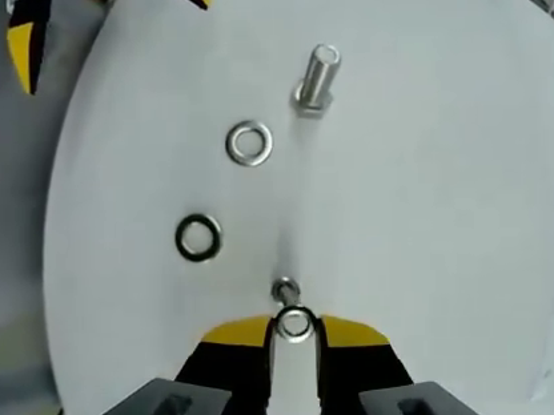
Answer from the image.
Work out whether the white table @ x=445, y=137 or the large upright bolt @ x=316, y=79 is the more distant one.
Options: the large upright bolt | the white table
the white table
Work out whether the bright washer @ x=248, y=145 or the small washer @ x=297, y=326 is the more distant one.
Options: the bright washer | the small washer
the bright washer
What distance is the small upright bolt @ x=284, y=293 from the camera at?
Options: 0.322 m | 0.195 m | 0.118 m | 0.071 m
0.195 m
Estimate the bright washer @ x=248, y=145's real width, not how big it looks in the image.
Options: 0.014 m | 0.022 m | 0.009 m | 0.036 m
0.036 m
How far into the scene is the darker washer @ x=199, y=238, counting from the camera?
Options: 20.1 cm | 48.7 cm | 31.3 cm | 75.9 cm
20.1 cm
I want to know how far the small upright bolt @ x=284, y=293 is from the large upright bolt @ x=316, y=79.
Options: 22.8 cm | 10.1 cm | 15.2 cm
15.2 cm
